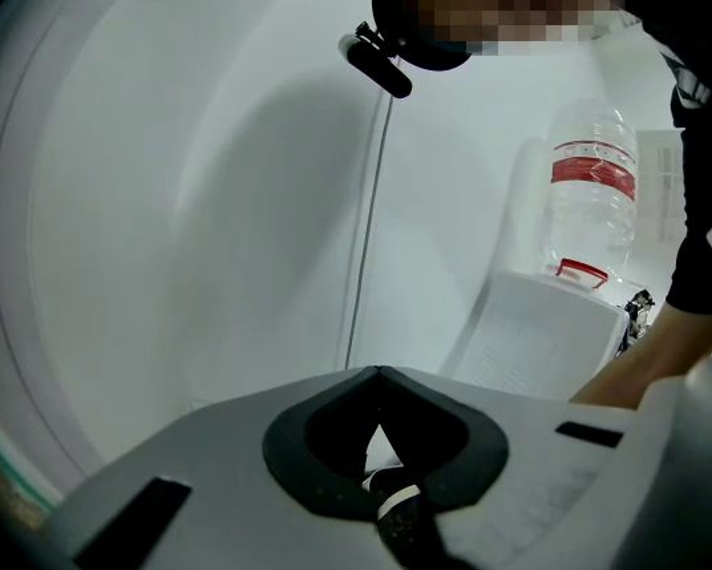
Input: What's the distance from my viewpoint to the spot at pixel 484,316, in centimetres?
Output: Depth: 40.9cm.
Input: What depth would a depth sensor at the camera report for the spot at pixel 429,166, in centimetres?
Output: The depth is 29.1cm.
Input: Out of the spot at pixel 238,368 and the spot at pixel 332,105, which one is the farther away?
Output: The spot at pixel 238,368, by depth.
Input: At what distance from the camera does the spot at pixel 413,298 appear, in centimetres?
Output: 36.6cm.
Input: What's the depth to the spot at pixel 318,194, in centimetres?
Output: It's 27.0cm away.
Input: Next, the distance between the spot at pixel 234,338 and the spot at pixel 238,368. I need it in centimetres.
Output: 6.4cm or so.
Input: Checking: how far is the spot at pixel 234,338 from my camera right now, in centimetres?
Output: About 30.8cm from the camera.
